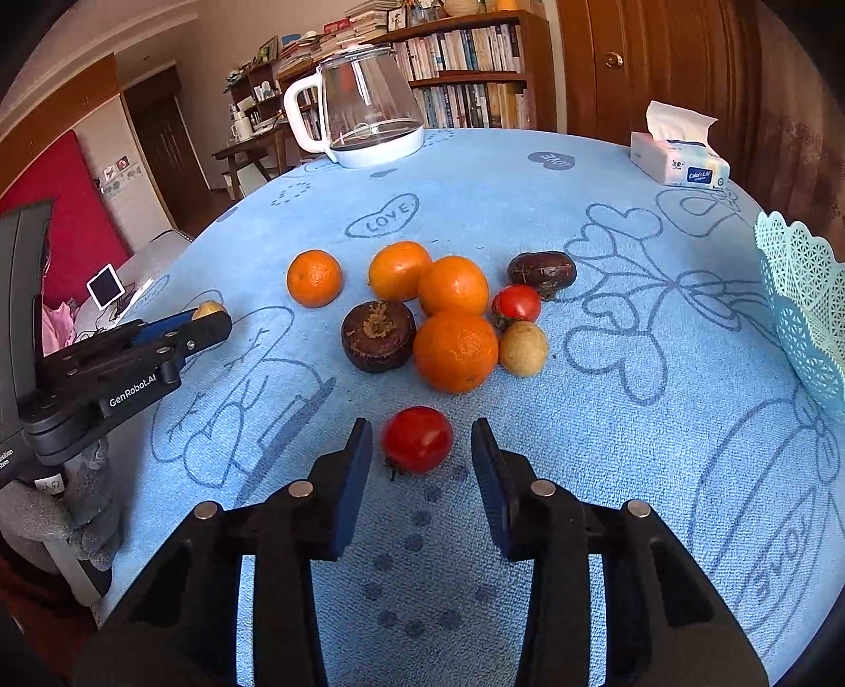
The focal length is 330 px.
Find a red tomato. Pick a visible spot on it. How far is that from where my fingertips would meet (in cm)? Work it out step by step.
Where the fingertips would meet: pixel (421, 436), depth ≈ 12.9 cm
Red tomato: pixel (418, 439), depth ≈ 12.1 cm
Forward = object depth − fingertip depth = 12.1 − 12.9 = -0.8 cm
Right of the fingertips ≈ -0.2 cm
Down from the fingertips ≈ -0.1 cm
Distance = √(forward² + right² + down²) = √((-0.8)² + (-0.2)² + (-0.1)²) = 0.8 cm
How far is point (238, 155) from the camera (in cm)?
236.4
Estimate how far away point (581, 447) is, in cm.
12.4
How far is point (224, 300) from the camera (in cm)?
24.9
